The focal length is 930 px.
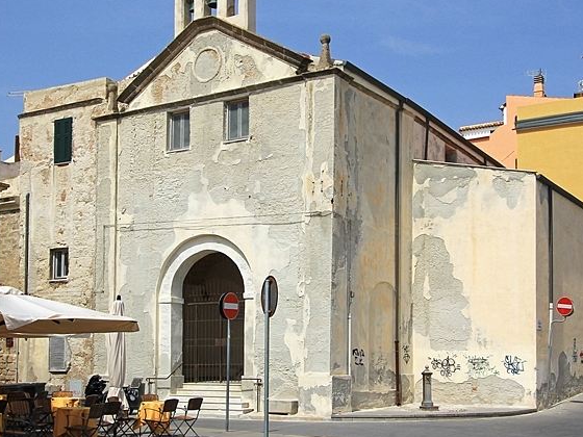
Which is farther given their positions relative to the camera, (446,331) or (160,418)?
(446,331)

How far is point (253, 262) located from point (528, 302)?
22.9ft

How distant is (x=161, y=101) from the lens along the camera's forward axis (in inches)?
1012

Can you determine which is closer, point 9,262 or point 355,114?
point 355,114

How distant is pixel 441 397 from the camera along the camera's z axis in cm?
2422

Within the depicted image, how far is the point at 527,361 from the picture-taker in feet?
76.5

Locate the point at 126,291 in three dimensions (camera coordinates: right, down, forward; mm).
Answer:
(-4525, 2008, 25616)

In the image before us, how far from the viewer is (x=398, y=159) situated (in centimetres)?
2497

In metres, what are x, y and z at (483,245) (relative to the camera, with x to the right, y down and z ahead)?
(4.98, 0.69, 24.18)

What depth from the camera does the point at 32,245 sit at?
1122 inches

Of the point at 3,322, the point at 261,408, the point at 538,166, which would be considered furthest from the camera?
the point at 538,166

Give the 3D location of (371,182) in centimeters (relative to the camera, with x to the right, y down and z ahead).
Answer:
(202, -91, 2362)

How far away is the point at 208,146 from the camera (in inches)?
964

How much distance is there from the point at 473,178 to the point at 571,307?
4374mm

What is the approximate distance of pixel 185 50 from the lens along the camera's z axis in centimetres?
2531

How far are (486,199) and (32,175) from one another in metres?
13.9

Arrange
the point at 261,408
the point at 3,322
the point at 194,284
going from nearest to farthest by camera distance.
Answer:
the point at 3,322 → the point at 261,408 → the point at 194,284

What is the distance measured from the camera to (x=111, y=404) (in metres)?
15.2

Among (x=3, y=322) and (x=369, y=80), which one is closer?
(x=3, y=322)

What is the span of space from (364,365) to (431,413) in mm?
1998

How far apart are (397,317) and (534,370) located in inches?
144

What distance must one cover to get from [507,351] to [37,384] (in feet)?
37.6

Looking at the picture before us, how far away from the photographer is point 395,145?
24914 mm
